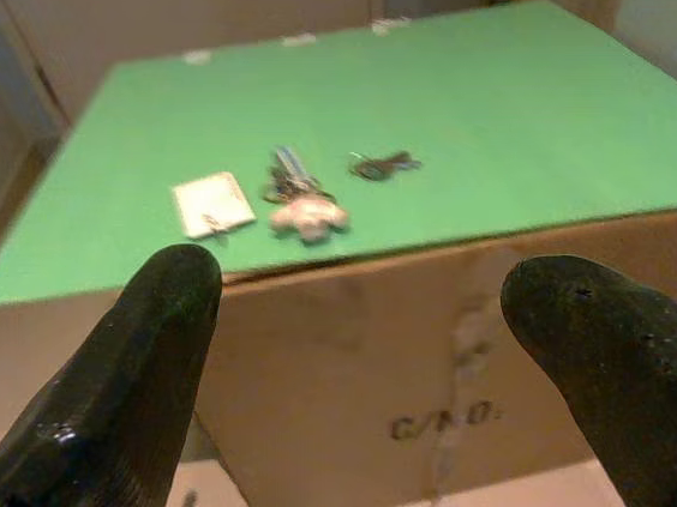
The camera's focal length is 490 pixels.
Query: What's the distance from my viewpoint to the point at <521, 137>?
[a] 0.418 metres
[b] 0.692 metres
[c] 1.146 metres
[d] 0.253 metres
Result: [a]
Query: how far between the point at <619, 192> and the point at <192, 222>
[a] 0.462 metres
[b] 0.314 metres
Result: [b]
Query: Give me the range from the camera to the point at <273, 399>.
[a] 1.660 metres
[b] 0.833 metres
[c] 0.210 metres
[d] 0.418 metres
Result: [d]
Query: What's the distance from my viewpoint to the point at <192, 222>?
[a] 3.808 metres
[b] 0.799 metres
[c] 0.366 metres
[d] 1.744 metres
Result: [c]
